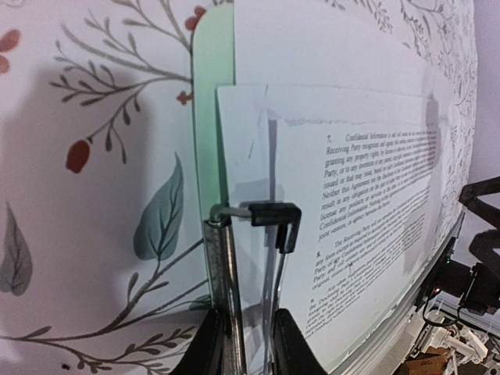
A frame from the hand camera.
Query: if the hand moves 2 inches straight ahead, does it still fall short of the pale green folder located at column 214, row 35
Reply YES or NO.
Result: NO
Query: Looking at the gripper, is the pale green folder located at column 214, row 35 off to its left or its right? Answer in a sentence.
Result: With respect to the fingers, the pale green folder located at column 214, row 35 is located on the left.
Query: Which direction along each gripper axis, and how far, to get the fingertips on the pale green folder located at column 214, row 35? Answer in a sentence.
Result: In the end effector's own frame, reaching the pale green folder located at column 214, row 35 takes a move of 0.4 inches left, 3.8 inches up and 0.7 inches forward.
